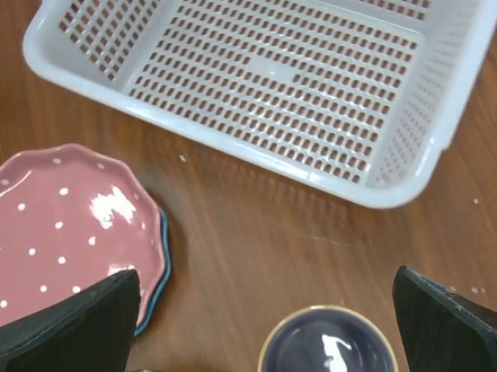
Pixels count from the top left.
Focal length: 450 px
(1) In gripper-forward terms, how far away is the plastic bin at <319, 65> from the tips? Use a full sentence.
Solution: Counting only the direction the gripper points, the plastic bin at <319, 65> is ahead of the jaw tips by 0.329 m.
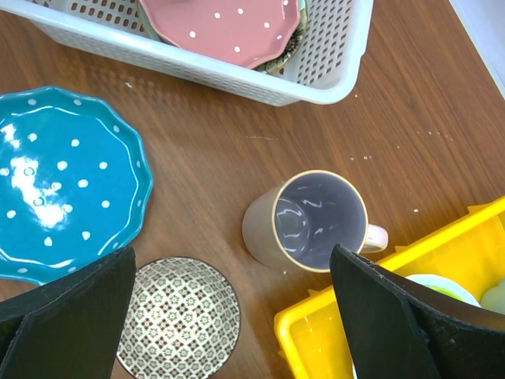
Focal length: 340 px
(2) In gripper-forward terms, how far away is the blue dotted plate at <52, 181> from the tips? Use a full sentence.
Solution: Counting only the direction the gripper points, the blue dotted plate at <52, 181> is ahead of the jaw tips by 0.164 m.
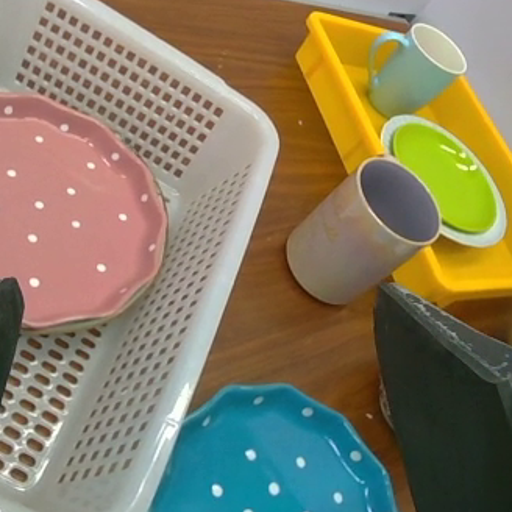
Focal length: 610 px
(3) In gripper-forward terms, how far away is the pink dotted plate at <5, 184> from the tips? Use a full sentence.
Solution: Counting only the direction the gripper points, the pink dotted plate at <5, 184> is ahead of the jaw tips by 0.211 m.
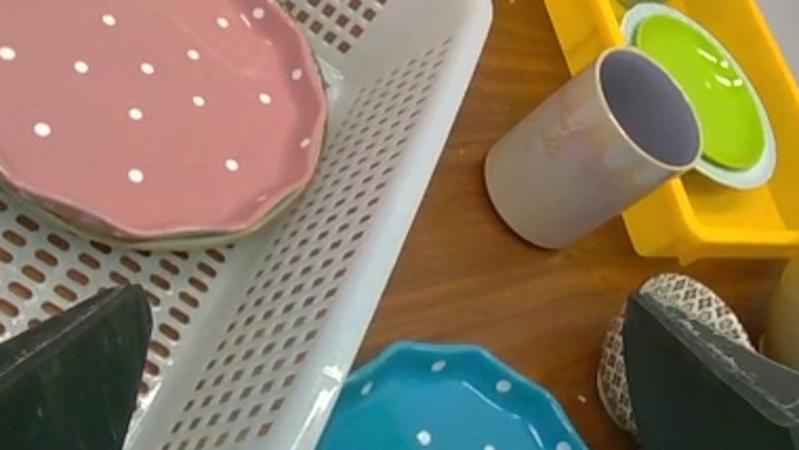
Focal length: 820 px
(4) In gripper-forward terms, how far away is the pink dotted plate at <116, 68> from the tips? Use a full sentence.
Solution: Counting only the direction the gripper points, the pink dotted plate at <116, 68> is ahead of the jaw tips by 0.220 m.
